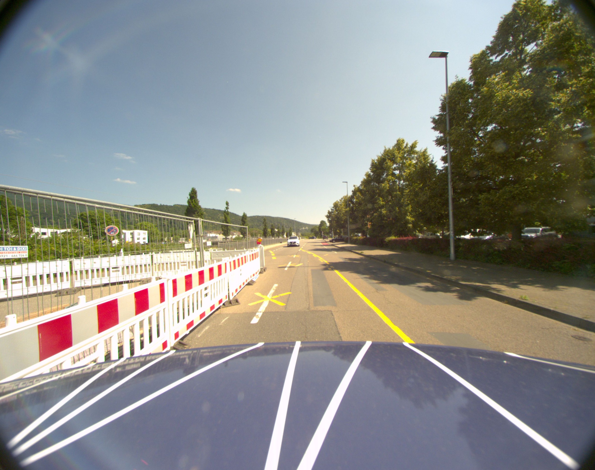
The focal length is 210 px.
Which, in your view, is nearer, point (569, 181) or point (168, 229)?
point (168, 229)

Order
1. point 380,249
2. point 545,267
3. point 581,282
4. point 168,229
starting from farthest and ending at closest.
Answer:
point 380,249 > point 545,267 > point 581,282 > point 168,229

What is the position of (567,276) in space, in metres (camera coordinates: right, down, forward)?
(7.79, 1.13, 6.06)

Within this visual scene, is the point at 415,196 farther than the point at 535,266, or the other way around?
the point at 415,196

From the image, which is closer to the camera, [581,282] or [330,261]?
[581,282]

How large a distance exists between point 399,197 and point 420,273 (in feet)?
46.3

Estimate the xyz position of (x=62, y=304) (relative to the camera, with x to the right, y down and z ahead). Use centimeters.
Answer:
(-674, 192, 596)

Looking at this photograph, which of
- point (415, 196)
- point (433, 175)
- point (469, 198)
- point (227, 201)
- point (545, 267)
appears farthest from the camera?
point (227, 201)

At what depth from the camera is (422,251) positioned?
13357 millimetres

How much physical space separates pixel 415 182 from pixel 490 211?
564 cm

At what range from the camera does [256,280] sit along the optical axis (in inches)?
313

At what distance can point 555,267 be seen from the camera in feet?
20.6

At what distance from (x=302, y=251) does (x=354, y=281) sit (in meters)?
14.5

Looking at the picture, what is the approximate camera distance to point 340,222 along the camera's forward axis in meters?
49.2

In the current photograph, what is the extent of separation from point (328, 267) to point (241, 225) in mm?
23782

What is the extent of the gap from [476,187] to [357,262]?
6598 mm

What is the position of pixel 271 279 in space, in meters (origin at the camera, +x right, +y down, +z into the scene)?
(-1.09, 1.68, 8.31)

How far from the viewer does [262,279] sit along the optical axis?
8287mm

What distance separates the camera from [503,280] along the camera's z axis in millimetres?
6664

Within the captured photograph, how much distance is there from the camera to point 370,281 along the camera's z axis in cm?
758

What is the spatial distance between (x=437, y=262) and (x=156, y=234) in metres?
11.8

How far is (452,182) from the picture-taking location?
1013 cm

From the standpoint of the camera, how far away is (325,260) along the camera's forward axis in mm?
13873
